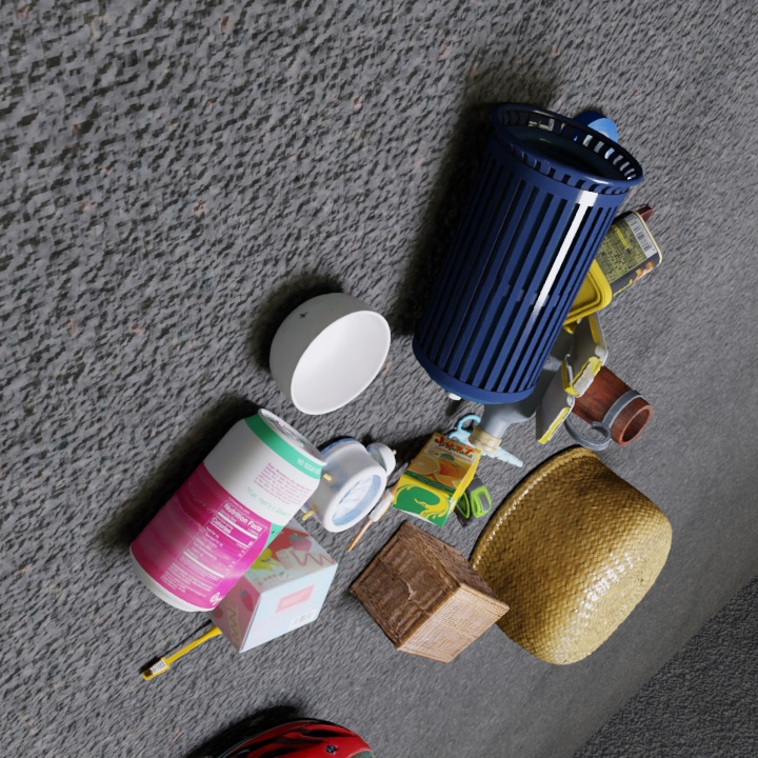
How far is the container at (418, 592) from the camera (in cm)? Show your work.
Edge pixels: (384, 545), (472, 643)
Real size ≈ 16.8 cm
Apparent size = √((472 − 384)² + (643 − 545)²) = 132 px
Focal length ≈ 970 px
Distance = focal length × real size / apparent size = 970 × 16.8 / 132 = 123.5 cm
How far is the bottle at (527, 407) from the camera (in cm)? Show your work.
Edge pixels: (468, 441), (572, 340)
Real size ≈ 16.2 cm
Apparent size = √((572 − 468)² + (441 − 340)²) = 145 px
Distance = focal length × real size / apparent size = 970 × 16.2 / 145 = 108.4 cm
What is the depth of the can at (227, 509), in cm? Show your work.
Edge pixels: (297, 431), (157, 596)
Real size ≈ 18.4 cm
Apparent size = √((297 − 157)² + (596 − 431)²) = 216 px
Distance = focal length × real size / apparent size = 970 × 18.4 / 216 = 82.6 cm
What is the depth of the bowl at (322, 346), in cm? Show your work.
Edge pixels: (371, 308), (284, 396)
Real size ≈ 10.4 cm
Apparent size = √((371 − 284)² + (396 − 308)²) = 124 px
Distance = focal length × real size / apparent size = 970 × 10.4 / 124 = 81.4 cm
